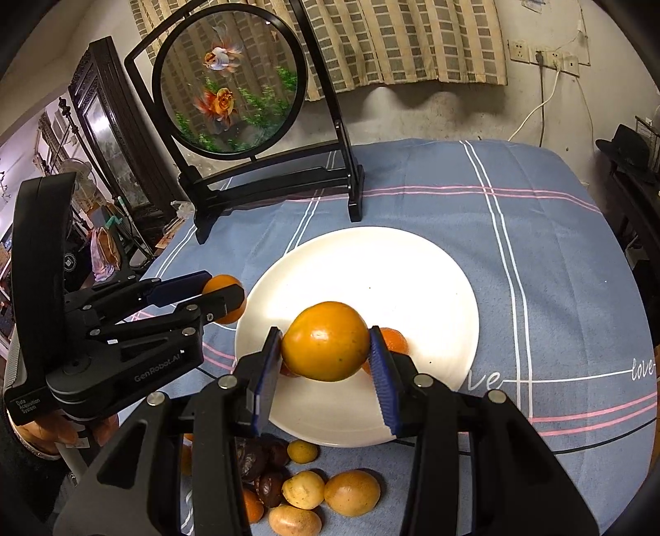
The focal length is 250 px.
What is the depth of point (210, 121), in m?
0.364
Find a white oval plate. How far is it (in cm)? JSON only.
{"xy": [392, 276], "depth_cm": 29.1}
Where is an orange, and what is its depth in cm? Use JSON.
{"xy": [223, 280], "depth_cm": 18.3}
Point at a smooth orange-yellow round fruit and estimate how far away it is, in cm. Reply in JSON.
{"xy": [326, 341], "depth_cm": 10.0}
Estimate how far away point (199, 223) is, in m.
0.499
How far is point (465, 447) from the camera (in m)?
0.126
